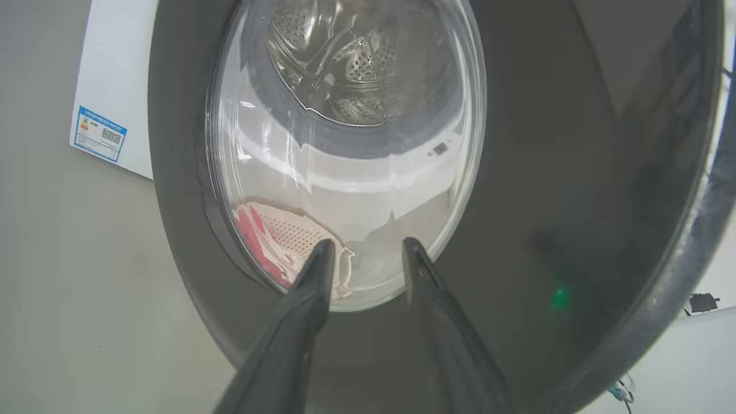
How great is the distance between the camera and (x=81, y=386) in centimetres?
40.9

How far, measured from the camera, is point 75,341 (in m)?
0.430

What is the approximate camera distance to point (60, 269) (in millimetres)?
457

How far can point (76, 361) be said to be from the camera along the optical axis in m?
0.419
